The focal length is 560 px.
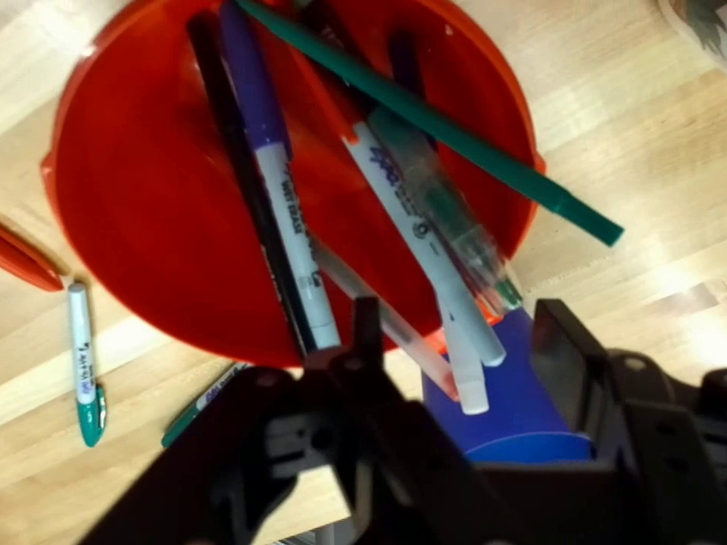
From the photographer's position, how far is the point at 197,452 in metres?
0.094

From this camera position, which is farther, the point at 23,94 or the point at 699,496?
the point at 23,94

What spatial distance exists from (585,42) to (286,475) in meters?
0.196

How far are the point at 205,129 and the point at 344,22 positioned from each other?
0.068 metres

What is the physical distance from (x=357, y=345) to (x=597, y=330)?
0.818 ft

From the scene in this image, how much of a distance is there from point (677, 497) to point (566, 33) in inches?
7.39

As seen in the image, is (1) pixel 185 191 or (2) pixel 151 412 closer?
(1) pixel 185 191

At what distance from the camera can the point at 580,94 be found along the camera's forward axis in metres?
0.232

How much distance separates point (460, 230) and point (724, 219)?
7.70 inches

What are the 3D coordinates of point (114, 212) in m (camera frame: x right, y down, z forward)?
(-0.088, -0.021, 0.197)

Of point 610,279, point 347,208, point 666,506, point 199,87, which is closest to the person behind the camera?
point 666,506

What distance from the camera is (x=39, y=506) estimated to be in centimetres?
42.9

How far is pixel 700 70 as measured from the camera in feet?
0.752

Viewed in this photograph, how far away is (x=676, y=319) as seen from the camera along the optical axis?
0.335m

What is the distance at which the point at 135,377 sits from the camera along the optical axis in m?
0.333

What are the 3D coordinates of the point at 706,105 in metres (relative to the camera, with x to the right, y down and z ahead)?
(0.148, -0.072, 0.240)

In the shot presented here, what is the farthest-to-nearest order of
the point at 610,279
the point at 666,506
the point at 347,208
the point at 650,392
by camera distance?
the point at 610,279, the point at 347,208, the point at 650,392, the point at 666,506

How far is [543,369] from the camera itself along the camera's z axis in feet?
0.534

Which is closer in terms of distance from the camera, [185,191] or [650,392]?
[650,392]

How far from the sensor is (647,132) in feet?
0.812

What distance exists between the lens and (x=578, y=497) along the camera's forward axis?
88 millimetres

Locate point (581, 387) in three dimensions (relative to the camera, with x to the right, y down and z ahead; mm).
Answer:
(53, 28, 136)

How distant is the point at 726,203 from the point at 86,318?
1.081ft
